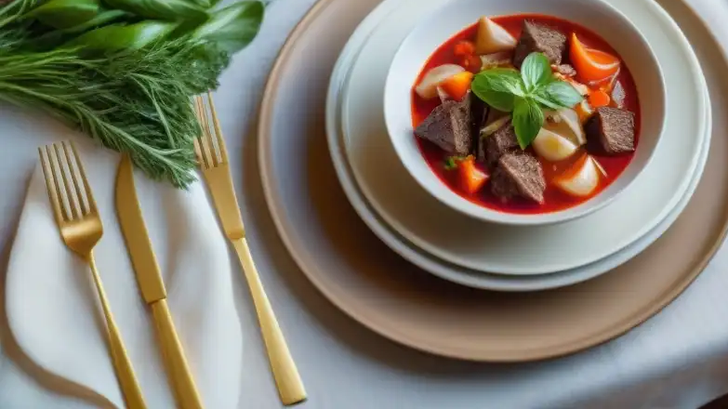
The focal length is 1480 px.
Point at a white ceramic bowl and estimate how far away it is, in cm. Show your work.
Position in the image: (521, 5)
Edge pixels: (384, 96), (660, 69)
Apparent size = sqrt((660 - 384)^2 + (96 - 69)^2) = 277 px
Real size: about 18.0 cm
Distance = focal length * real size / apparent size = 1480 * 18.0 / 277 = 96.2 cm
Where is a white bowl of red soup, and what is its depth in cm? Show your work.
Position in the image: (524, 102)
Edge pixels: (386, 104), (664, 100)
Apparent size = sqrt((664 - 386)^2 + (104 - 100)^2) = 278 px
Real size: about 17.7 cm
Distance = focal length * real size / apparent size = 1480 * 17.7 / 278 = 94.2 cm
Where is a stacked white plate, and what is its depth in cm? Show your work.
Position in the image: (497, 241)
Edge pixels: (328, 126), (706, 158)
Apparent size = sqrt((706 - 328)^2 + (158 - 126)^2) = 379 px
Real size: about 23.7 cm
Distance = focal length * real size / apparent size = 1480 * 23.7 / 379 = 92.5 cm
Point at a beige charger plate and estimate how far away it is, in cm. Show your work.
Position in the image: (436, 297)
Edge pixels: (261, 130), (718, 244)
Apparent size = sqrt((718 - 261)^2 + (244 - 130)^2) = 471 px
Real size: about 29.6 cm
Distance = focal length * real size / apparent size = 1480 * 29.6 / 471 = 93.0 cm
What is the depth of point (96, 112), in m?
0.961
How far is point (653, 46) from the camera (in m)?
0.978
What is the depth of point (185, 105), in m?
0.959
